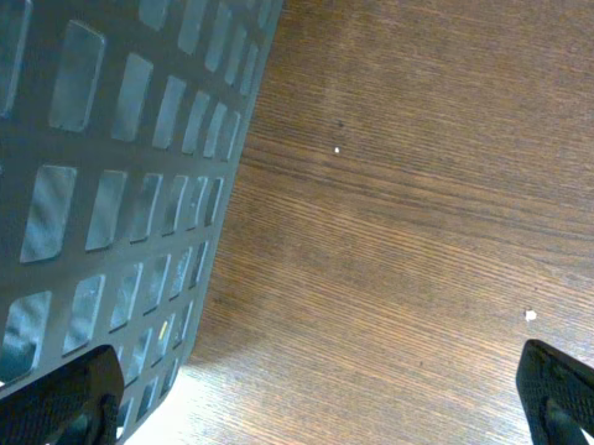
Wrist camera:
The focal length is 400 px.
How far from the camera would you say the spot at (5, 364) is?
11.5 cm
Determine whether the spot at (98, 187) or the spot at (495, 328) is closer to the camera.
the spot at (98, 187)
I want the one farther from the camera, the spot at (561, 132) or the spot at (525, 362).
the spot at (561, 132)
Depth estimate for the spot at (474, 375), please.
24.0 cm
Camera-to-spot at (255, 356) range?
28.1 cm
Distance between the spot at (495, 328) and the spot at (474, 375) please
3.2 cm
